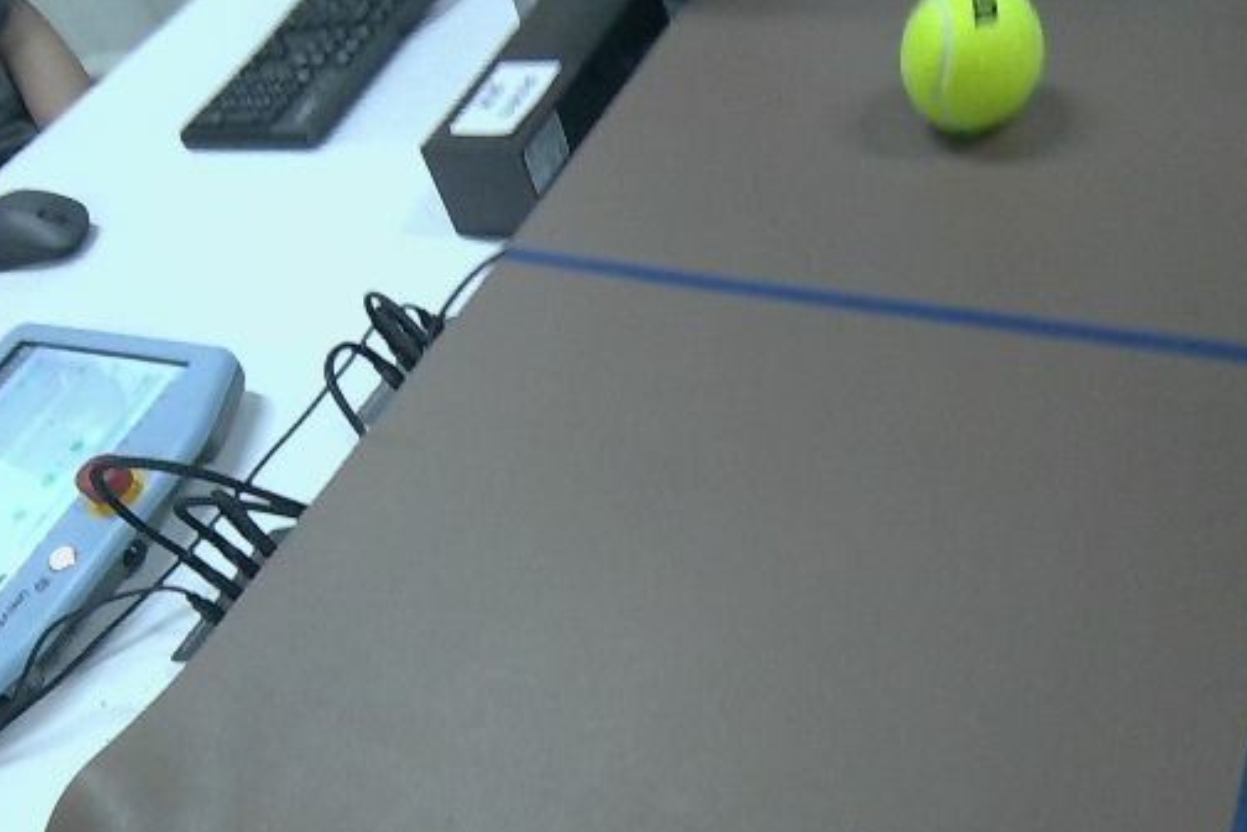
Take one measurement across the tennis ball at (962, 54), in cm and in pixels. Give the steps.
Physical size ≈ 6.7 cm
Opposite edges: (901, 54), (1042, 54)
Size in pixels = 1042 − 901 = 141 px
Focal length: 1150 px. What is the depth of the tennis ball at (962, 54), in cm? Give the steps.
Distance from the camera = focal length × physical size / size in pixels = 1150 × 6.7 / 141 = 54.6 cm
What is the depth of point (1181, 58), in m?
0.59
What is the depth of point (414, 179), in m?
0.87
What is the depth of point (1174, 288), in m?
0.49
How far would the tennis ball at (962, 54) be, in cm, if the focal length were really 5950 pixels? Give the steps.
Distance from the camera = focal length × physical size / size in pixels = 5950 × 6.7 / 141 = 282.7 cm
